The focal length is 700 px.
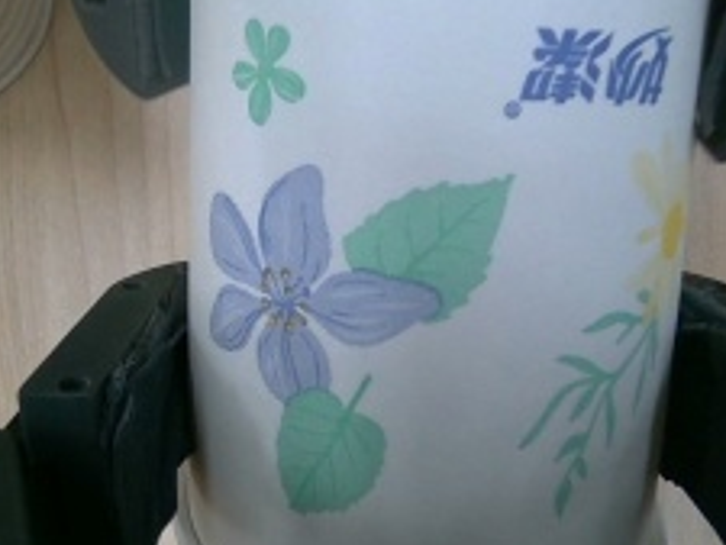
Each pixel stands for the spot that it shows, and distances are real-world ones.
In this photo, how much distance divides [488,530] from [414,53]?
0.158 ft

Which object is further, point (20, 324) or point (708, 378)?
point (20, 324)

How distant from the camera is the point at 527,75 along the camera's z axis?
0.205ft

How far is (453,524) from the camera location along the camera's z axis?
0.072m

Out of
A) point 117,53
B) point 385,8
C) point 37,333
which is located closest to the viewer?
point 385,8

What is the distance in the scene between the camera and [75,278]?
0.185 metres

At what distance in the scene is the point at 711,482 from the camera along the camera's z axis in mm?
85

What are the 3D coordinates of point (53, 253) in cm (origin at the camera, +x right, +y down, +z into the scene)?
(-8.3, -0.5, 18.5)

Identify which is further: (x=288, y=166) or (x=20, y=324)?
(x=20, y=324)

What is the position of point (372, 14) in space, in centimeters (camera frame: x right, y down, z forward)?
(0.1, -2.2, 6.2)

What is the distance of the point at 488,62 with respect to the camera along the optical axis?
62mm

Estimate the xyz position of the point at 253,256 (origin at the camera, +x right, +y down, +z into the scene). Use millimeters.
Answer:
(-11, -2, 72)

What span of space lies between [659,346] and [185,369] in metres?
0.056

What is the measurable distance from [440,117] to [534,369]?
0.086ft

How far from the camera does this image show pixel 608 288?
0.070 meters

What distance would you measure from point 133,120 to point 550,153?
15.0 cm

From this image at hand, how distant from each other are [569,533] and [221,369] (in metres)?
0.042

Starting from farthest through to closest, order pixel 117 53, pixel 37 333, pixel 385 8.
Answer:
pixel 37 333
pixel 117 53
pixel 385 8

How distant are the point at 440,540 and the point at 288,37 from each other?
52 millimetres

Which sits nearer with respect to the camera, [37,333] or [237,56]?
[237,56]

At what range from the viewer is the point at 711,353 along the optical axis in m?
0.085

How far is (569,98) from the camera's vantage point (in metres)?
0.064

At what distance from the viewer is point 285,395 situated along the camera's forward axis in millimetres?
73
